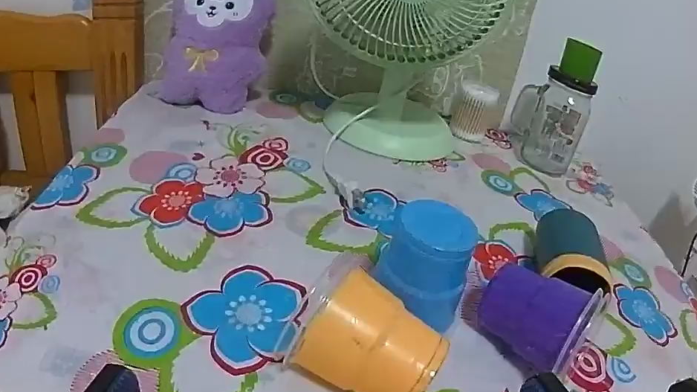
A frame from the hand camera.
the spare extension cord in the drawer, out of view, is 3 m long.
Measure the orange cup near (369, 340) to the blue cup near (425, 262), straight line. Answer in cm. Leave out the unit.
6.5

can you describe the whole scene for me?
a table with a bright floral cloth has several colorful cups on it, some tipped on their sides. behind them are a light green fan, a purple plush toy, a ribbed pale container and a glass jar with a handle. part of a wooden chair shows at the left, and dark gripper tips poke in at the bottom.

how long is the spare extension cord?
the spare extension cord is 3 m long.

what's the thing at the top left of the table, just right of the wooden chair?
it's a purple plush toy with a white face and a yellow bow.

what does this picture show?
it shows colorful cups on a flower-patterned tablecloth, with a green fan, a purple stuffed toy and a glass jar behind them.

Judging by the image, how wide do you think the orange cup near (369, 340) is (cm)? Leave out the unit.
7.2

